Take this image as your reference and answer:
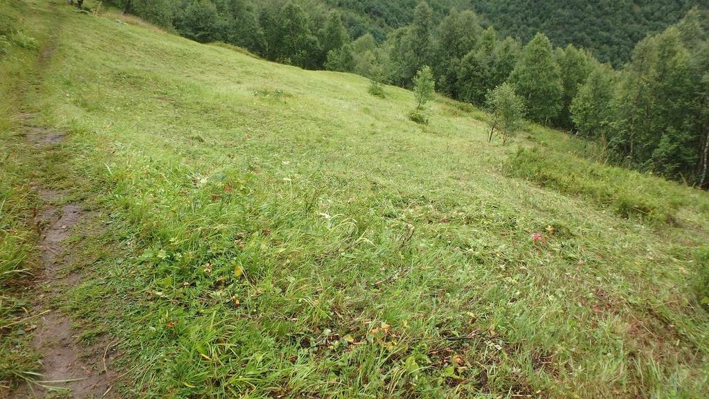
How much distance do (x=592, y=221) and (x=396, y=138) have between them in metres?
10.5

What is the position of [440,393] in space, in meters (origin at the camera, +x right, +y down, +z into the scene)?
(0.81, 1.83, 2.74)

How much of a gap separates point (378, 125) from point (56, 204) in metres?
17.9

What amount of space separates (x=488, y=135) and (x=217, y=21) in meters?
64.8

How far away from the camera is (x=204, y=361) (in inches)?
102

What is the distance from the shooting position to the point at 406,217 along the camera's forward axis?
21.3 ft

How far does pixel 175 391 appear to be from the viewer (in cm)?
234

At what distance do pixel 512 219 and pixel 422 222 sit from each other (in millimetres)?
2571

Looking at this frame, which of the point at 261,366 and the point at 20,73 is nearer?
the point at 261,366

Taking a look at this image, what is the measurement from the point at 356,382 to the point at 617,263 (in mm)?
6563

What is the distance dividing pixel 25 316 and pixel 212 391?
2.01m

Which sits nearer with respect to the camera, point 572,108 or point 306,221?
point 306,221

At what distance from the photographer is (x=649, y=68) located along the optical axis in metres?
28.4

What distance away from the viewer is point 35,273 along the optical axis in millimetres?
3178

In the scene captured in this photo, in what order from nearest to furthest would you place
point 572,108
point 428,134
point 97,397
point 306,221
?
point 97,397
point 306,221
point 428,134
point 572,108

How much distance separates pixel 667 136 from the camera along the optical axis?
27109 millimetres

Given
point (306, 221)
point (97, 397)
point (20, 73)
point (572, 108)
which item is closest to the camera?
point (97, 397)

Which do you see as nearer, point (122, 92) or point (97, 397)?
point (97, 397)

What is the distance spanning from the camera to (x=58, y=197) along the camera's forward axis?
456 centimetres

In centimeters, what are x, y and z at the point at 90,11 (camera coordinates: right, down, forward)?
(-2937, -2090, 3238)

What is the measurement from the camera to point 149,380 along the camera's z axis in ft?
8.03

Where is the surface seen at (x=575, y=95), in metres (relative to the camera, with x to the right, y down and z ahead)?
(38.60, -18.24, 50.97)

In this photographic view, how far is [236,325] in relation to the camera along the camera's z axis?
9.67 feet
